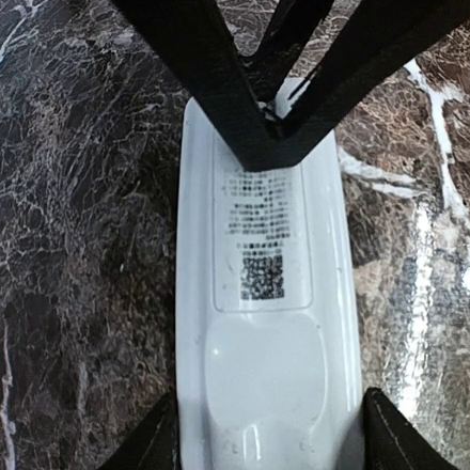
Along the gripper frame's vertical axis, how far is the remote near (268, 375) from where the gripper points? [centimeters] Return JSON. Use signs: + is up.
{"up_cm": 2.0}
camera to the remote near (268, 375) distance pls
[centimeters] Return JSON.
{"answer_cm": 8.0}
